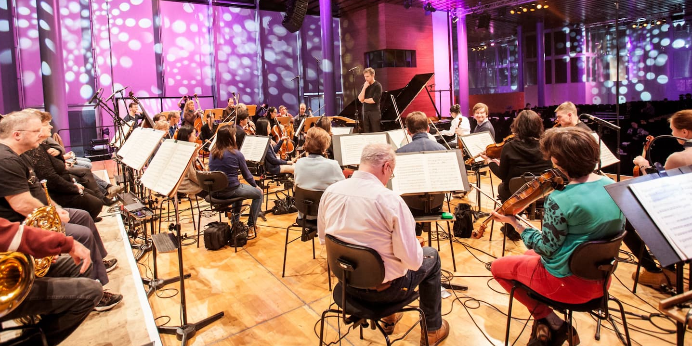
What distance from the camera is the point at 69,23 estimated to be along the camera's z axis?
10.6 m

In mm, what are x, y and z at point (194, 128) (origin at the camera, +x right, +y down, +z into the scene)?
(-2698, -796, 7276)

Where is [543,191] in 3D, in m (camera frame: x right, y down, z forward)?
(1.07, 0.10, 2.25)

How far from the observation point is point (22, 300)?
6.16 ft

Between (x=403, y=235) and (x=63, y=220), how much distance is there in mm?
2455

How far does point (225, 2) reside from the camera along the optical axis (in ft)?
42.4

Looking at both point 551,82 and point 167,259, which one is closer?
point 167,259

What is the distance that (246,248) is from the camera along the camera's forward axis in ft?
15.5

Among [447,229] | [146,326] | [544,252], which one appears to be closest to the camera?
[544,252]

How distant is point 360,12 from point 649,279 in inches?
477

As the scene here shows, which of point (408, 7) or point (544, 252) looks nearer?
point (544, 252)

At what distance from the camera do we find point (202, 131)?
8024 millimetres

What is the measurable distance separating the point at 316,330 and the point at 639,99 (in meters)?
17.9

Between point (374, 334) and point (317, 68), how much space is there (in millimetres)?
12805

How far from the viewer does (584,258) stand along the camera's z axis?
6.63 ft

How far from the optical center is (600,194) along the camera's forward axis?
82.7 inches

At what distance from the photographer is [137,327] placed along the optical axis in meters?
3.04

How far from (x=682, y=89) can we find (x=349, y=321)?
57.7ft

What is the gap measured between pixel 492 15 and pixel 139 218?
1400 cm

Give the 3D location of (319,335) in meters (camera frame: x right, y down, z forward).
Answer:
(-0.19, 1.13, 2.85)

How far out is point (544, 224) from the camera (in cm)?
219

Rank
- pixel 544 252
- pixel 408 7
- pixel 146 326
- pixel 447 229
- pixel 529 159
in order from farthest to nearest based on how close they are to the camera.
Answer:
pixel 408 7, pixel 447 229, pixel 529 159, pixel 146 326, pixel 544 252
